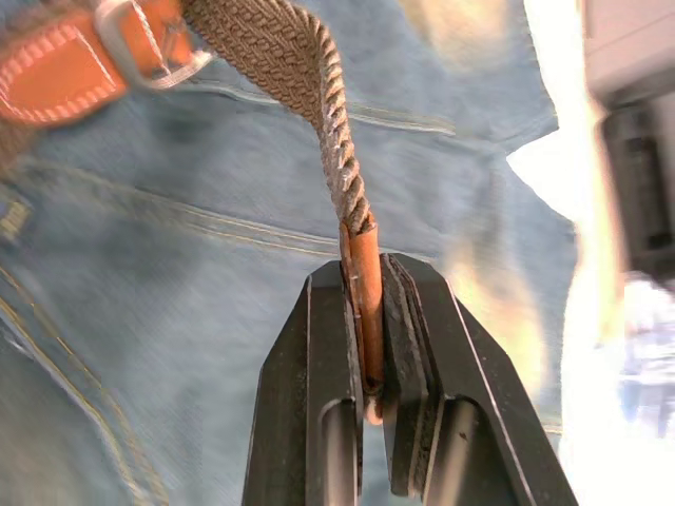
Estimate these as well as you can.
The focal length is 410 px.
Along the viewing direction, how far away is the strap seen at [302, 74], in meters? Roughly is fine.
0.11 m
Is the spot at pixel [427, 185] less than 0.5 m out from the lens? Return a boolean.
true
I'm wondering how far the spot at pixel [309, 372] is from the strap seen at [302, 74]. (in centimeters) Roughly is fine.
8 cm
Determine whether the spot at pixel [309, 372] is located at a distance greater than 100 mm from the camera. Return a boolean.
false
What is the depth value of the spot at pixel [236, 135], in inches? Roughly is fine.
8 in
